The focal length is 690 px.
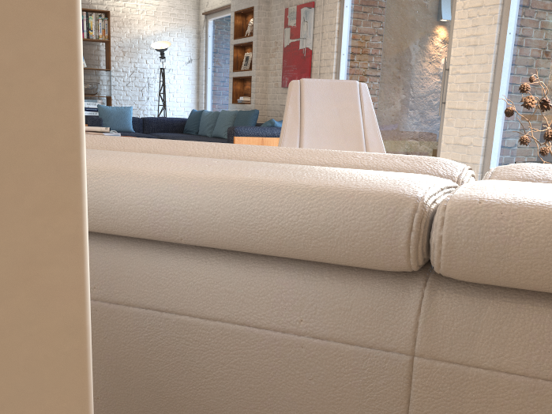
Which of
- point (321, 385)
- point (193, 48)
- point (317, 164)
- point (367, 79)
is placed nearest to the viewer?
point (321, 385)

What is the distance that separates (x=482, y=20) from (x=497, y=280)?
18.7 feet

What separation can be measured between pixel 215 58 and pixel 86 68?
6.84 feet

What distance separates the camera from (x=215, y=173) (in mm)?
849

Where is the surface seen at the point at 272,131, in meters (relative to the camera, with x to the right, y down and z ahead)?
(-0.04, -0.81, 7.73)

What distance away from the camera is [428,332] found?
29.2 inches

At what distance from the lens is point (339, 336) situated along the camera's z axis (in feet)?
2.57

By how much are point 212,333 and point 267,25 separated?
29.9ft

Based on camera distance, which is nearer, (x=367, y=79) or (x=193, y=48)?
(x=367, y=79)

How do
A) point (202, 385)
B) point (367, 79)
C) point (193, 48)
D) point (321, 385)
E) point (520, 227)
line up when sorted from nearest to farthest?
point (520, 227) < point (321, 385) < point (202, 385) < point (367, 79) < point (193, 48)

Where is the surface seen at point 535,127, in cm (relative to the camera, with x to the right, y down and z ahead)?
(203, -61, 556)

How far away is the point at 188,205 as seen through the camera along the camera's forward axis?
2.74 ft

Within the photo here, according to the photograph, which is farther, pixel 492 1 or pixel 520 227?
pixel 492 1

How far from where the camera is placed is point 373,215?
29.3 inches

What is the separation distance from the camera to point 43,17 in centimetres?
41

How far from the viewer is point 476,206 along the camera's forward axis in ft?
2.33

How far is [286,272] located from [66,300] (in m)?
0.42

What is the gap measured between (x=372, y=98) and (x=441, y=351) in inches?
277

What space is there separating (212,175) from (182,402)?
30 centimetres

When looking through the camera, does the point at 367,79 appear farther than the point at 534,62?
Yes

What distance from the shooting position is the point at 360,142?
3991mm

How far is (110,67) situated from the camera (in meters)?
11.1

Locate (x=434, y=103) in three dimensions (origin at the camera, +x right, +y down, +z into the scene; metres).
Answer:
(1.48, -0.94, 6.67)
